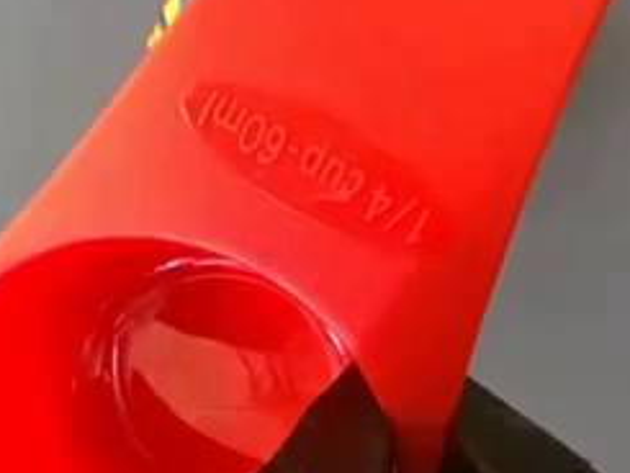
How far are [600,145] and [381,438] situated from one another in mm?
200

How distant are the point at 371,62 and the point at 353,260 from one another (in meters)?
0.02

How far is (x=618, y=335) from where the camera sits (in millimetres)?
240

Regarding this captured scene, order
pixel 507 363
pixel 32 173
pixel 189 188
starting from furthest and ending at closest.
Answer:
pixel 32 173
pixel 507 363
pixel 189 188

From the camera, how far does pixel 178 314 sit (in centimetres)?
11.4

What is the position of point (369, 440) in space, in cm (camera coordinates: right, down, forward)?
(0.5, 2.0, 7.9)

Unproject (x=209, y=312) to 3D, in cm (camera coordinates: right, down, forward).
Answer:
(-1.4, 1.0, 11.2)

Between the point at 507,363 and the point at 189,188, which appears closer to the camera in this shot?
the point at 189,188

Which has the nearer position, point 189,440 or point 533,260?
point 189,440

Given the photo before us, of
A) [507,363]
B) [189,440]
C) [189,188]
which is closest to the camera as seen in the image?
[189,188]

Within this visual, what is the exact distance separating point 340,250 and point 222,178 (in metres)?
0.01

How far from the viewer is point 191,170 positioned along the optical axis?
81mm

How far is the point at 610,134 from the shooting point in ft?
0.84

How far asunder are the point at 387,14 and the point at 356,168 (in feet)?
0.05

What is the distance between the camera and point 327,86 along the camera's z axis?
0.270 feet

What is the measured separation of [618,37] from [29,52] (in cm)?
19.3

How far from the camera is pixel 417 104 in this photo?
3.26 inches

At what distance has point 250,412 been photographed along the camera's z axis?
0.371ft

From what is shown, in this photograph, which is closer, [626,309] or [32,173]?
[626,309]

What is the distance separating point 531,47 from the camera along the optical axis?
0.273 ft

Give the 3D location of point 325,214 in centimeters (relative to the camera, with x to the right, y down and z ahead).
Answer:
(0.1, -0.2, 8.2)

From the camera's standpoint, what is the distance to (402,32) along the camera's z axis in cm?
8.3

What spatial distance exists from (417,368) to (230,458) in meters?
0.04
